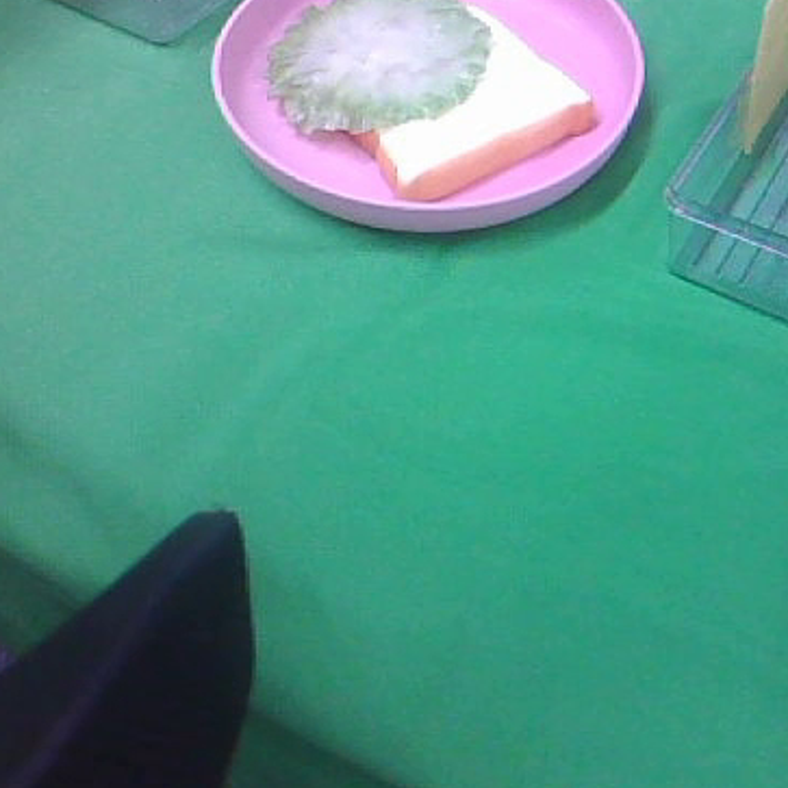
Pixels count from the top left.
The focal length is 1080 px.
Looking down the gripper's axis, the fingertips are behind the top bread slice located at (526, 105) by 407mm.
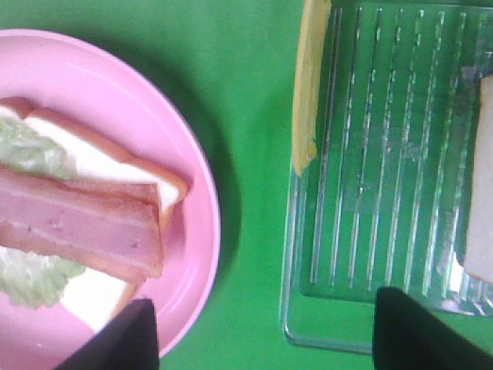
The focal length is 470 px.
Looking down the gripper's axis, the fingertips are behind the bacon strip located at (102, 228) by 149mm.
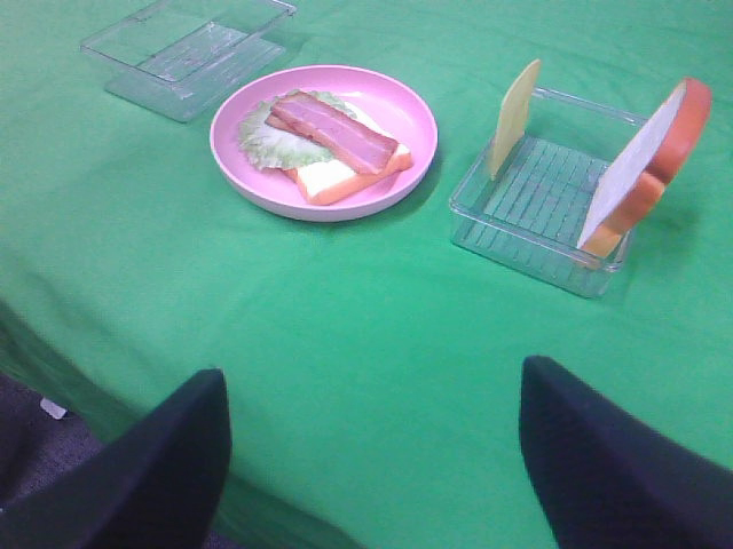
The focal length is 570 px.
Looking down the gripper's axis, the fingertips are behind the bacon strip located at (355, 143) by 402mm.
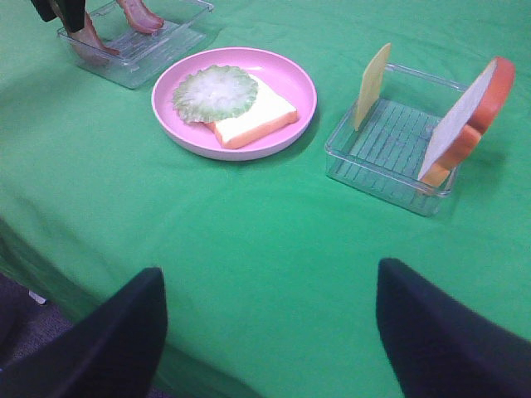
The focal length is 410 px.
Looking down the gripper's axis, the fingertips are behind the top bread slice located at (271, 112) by 407mm.
